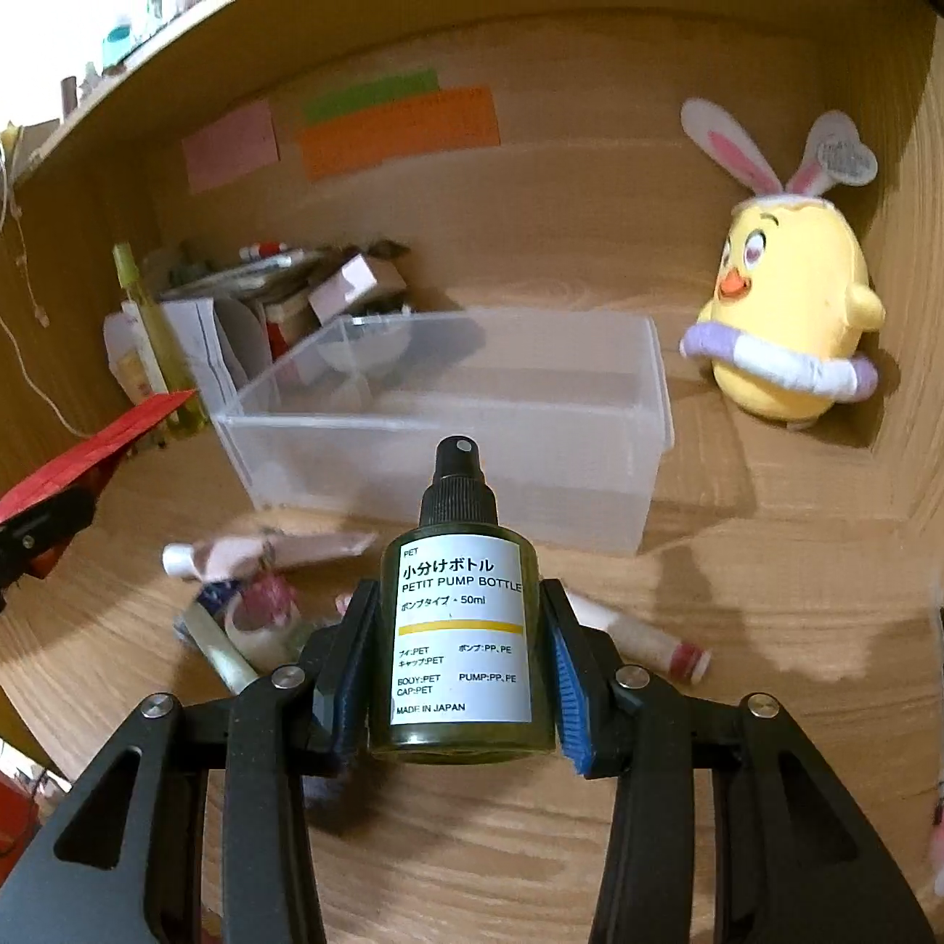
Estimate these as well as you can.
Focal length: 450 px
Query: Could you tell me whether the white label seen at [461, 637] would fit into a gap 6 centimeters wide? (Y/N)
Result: Y
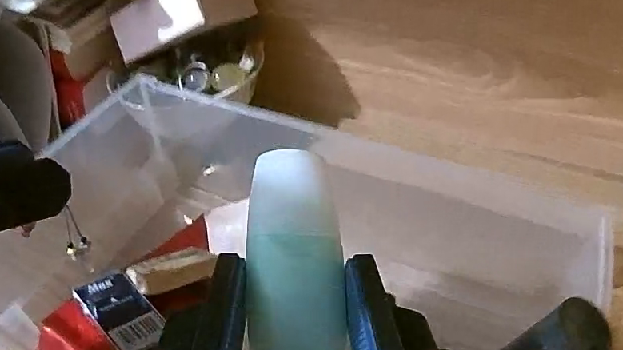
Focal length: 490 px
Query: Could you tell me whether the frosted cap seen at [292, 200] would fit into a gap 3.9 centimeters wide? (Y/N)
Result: Y
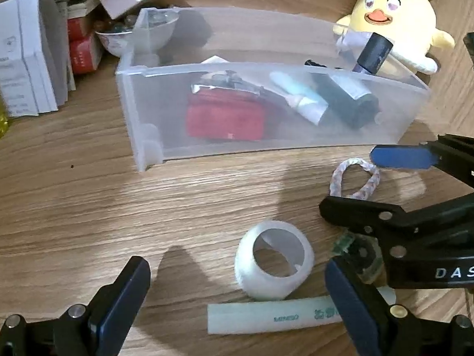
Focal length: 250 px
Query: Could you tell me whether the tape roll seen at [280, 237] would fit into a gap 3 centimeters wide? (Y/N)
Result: N
